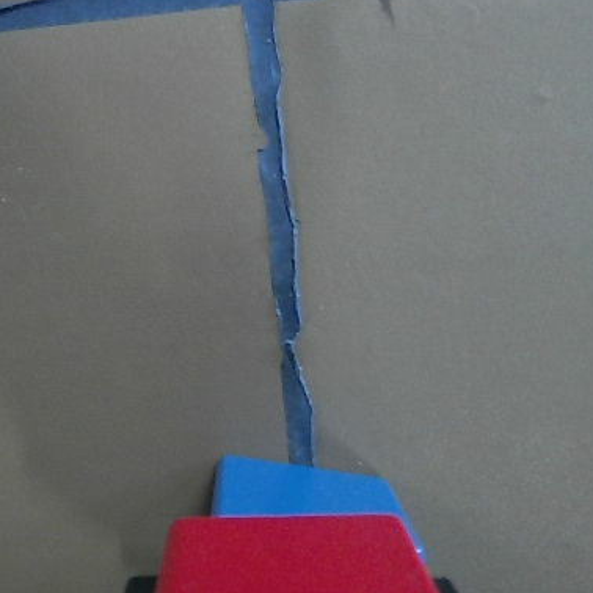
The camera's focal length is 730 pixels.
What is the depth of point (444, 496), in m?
0.21
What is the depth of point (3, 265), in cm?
21.3
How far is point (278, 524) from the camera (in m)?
0.15
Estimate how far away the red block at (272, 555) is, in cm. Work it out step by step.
True size: about 4.9 cm
Opposite edges: (165, 555), (418, 555)
Apparent size = 418 - 165 = 253 px
Distance = focal length * true size / apparent size = 730 * 4.9 / 253 = 14.1 cm
